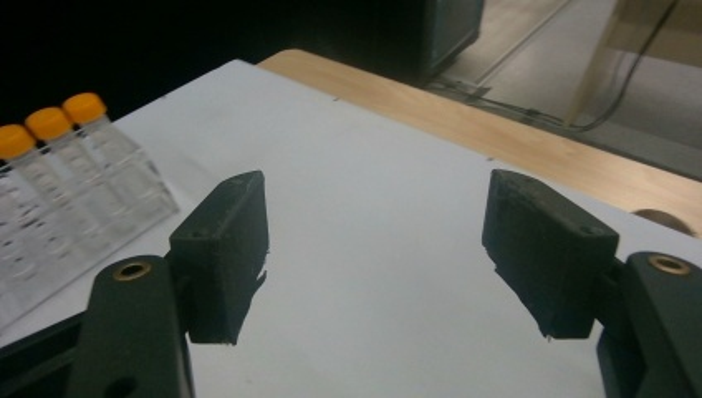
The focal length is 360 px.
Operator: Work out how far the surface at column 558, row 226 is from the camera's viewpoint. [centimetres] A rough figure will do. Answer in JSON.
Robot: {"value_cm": 7}
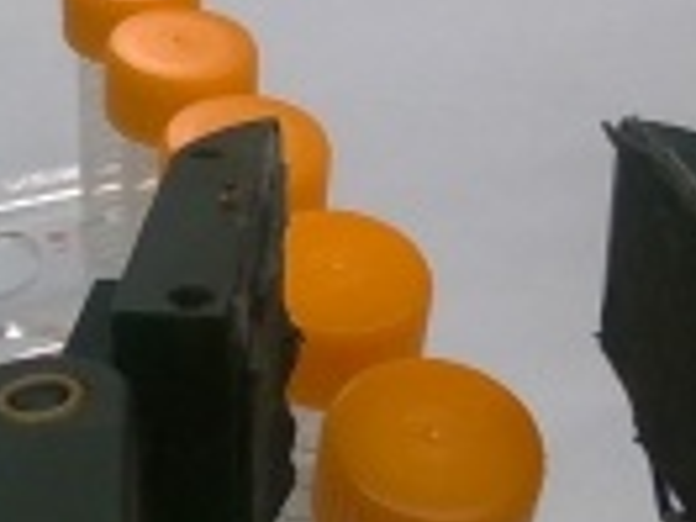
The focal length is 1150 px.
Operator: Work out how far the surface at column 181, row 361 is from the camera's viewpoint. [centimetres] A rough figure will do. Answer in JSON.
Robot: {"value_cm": 8}
